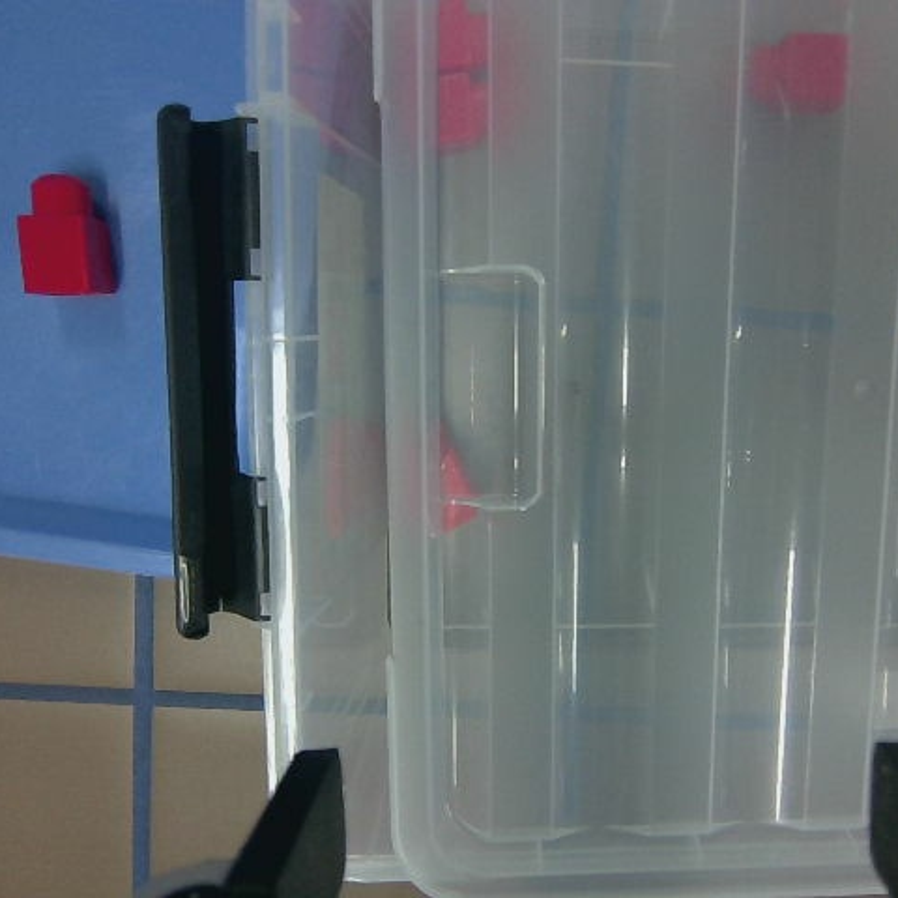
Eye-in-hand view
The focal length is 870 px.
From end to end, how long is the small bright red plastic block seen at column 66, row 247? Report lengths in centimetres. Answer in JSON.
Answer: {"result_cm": 5.8}
